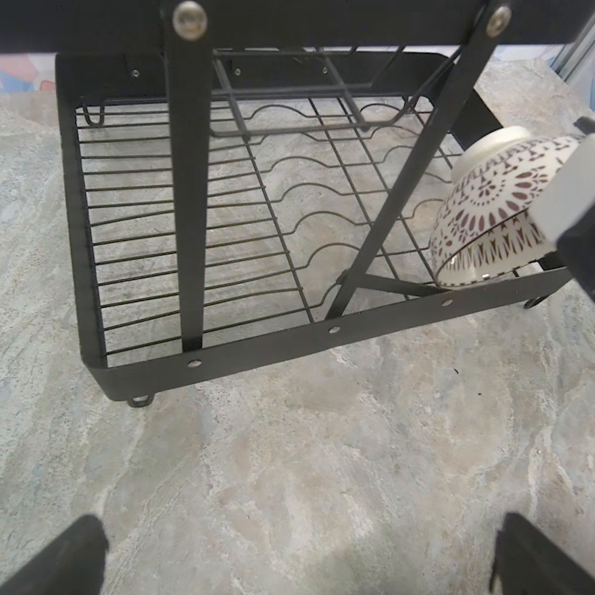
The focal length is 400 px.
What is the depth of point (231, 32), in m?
0.103
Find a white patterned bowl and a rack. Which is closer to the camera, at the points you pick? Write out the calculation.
White patterned bowl: pixel (500, 198), depth ~ 20.4 cm
Rack: pixel (204, 113), depth ~ 11.7 cm
Compare the depths: 11.7 < 20.4
Closer: rack
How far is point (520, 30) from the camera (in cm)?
13.6
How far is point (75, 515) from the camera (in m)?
0.248
